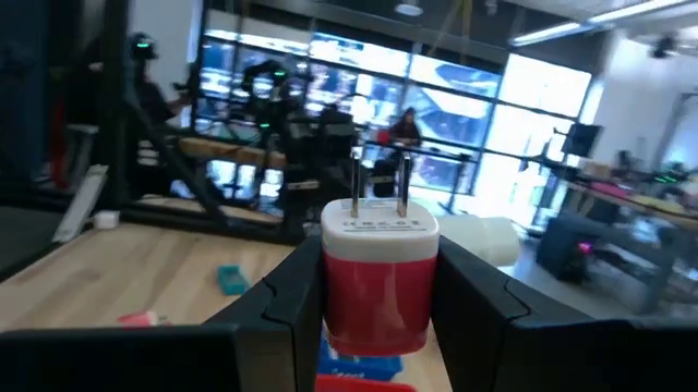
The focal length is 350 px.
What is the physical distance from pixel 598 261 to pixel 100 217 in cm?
363.5

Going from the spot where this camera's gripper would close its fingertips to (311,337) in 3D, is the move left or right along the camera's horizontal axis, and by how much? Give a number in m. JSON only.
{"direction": "left", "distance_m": 0.018}

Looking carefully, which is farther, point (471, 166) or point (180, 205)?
point (471, 166)

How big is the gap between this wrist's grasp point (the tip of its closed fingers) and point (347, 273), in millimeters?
23

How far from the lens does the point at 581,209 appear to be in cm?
332.6

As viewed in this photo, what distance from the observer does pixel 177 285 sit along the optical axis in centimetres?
51.7

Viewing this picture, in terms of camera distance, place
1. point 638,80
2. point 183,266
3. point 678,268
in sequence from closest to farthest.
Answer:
point 183,266, point 678,268, point 638,80

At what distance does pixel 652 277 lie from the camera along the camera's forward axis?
2.685 meters

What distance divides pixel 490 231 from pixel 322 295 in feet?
1.876

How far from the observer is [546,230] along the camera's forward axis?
325.7cm

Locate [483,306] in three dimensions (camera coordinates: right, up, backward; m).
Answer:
(0.026, -0.022, -0.067)

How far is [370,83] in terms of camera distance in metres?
4.205

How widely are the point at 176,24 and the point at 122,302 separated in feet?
9.788

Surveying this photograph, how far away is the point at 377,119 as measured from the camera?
14.116ft

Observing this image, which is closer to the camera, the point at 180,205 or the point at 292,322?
the point at 292,322

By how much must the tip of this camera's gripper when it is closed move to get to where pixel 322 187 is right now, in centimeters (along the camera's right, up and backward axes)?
(-4.8, 2.6, -43.9)

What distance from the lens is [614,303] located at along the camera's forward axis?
277.0 centimetres

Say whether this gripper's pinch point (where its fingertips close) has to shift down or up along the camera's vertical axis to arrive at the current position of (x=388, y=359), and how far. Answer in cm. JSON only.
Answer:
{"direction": "down", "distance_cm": 16.4}

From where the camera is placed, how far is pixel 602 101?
4087 mm

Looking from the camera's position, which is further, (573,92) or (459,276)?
(573,92)

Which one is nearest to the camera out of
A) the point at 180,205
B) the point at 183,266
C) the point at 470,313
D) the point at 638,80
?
the point at 470,313

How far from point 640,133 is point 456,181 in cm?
201.7

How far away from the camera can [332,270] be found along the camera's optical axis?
0.296ft

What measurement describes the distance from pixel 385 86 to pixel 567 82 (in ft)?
7.227

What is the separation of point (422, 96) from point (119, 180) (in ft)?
13.174

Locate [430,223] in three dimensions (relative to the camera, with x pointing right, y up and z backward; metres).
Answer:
(0.022, -0.008, -0.095)

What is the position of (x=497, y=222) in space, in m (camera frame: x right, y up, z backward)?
(0.264, -0.053, -0.621)
